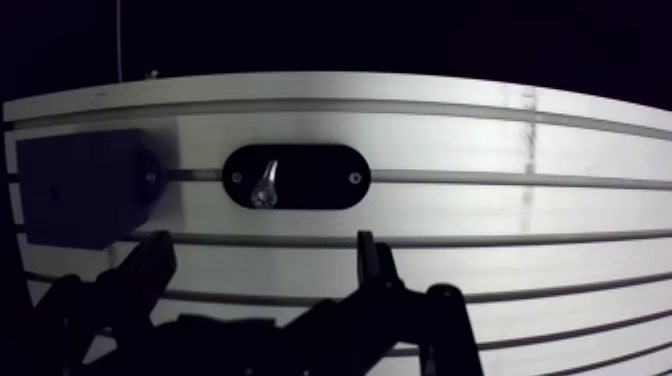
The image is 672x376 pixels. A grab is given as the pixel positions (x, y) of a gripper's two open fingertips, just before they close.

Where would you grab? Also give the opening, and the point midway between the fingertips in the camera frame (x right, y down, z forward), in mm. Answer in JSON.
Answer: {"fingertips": [[286, 139], [296, 226]], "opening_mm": 58, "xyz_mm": [-26, -10, 250]}

